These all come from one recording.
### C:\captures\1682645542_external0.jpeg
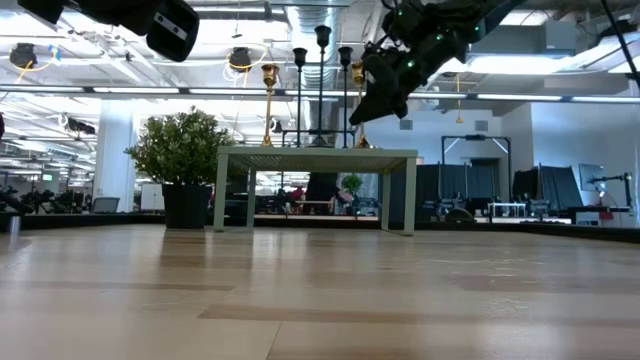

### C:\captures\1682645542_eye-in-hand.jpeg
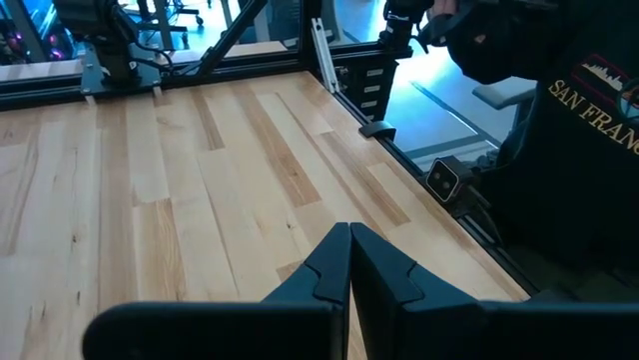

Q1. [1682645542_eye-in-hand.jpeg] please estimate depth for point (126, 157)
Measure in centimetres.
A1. 46.1cm.

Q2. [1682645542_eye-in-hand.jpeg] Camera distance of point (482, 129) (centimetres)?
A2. 227.6cm.

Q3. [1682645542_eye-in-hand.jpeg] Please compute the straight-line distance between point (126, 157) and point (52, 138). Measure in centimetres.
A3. 13.1cm.

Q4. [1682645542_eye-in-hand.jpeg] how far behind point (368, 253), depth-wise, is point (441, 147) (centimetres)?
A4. 200.1cm.

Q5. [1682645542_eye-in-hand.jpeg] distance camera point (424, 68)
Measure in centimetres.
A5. 304.0cm.

